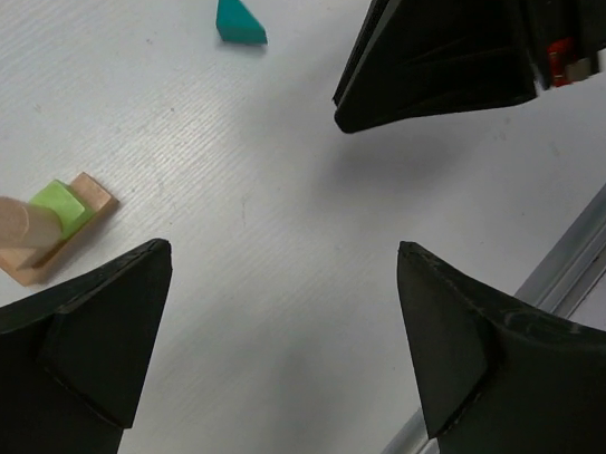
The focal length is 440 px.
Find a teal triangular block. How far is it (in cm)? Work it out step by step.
Pixel: (240, 15)
Endpoints: (219, 33), (247, 9)
Size in pixels = sqrt((247 - 219)^2 + (33 - 9)^2) = 37 px
Actual size ≈ 2.6 cm
Distance from the camera = focal length * actual size / size in pixels = 440 * 2.6 / 37 = 30.9 cm
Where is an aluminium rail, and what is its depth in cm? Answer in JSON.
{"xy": [585, 253], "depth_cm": 37.8}
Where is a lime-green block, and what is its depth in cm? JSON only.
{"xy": [58, 201], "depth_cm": 24.9}
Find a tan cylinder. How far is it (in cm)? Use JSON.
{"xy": [10, 222], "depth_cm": 19.8}
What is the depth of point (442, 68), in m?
0.165
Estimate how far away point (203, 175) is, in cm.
31.7
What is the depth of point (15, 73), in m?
0.296
